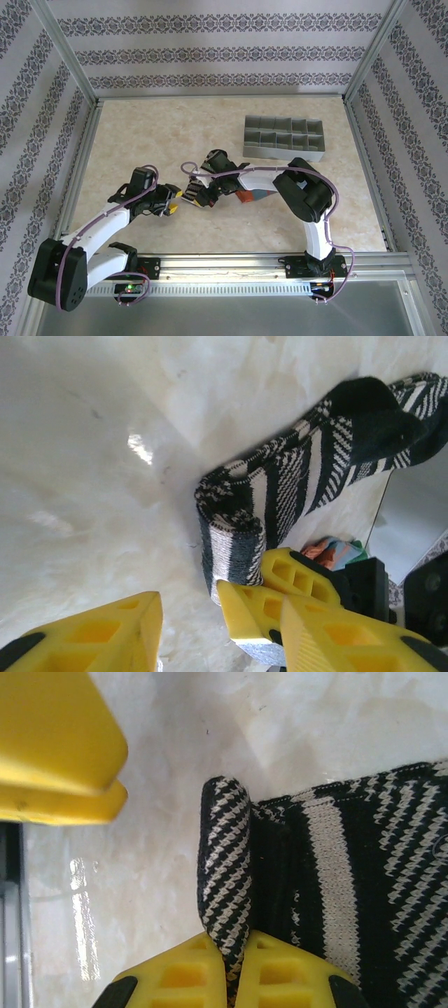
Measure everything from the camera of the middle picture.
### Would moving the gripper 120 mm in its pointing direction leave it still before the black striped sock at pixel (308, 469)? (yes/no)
No

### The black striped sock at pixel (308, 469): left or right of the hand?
Right

